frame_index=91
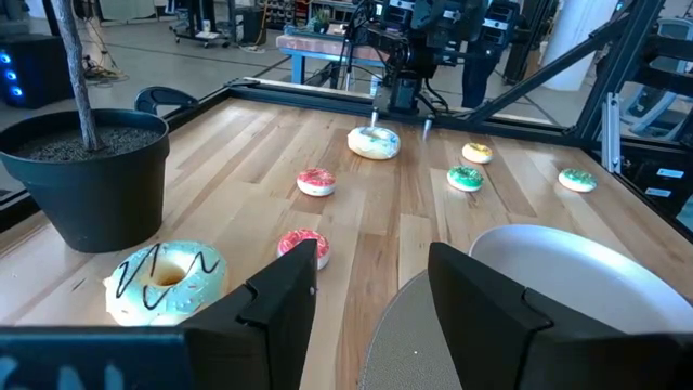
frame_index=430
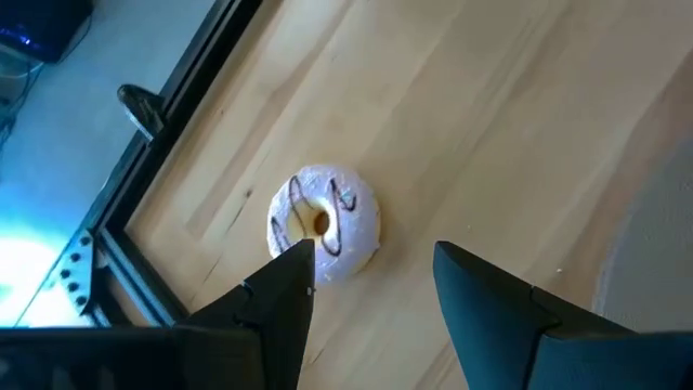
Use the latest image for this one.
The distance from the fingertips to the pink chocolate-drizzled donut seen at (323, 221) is 14.6 centimetres.
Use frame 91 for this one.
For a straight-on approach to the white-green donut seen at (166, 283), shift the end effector 15.3 centimetres to the left and 9.9 centimetres down.
